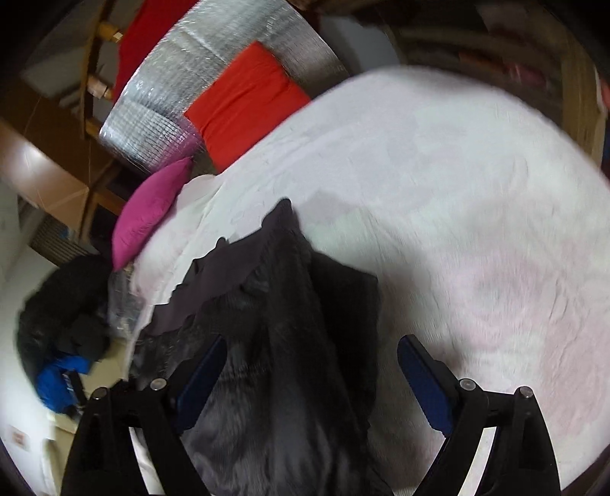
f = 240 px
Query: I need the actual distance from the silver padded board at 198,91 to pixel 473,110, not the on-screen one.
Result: 93.9 cm
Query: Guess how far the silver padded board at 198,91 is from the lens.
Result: 65.5 cm
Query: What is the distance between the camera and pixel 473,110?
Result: 19.5 cm
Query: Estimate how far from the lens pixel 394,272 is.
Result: 19.5 cm
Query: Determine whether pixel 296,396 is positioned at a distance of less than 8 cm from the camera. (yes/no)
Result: no
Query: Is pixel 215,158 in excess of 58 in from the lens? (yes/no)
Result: no
